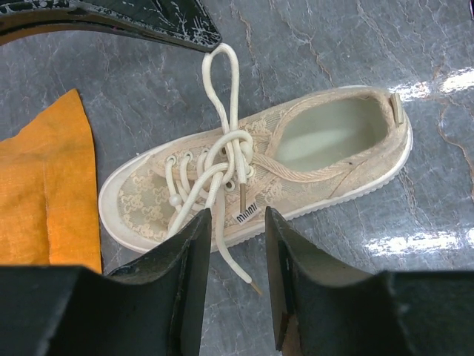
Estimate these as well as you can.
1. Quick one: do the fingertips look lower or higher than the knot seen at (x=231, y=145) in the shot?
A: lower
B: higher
A
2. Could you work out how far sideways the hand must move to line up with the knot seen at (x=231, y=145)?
Left 0.4 cm
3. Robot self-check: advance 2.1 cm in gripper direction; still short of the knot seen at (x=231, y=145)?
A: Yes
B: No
A
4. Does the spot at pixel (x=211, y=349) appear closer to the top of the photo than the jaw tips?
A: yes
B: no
B
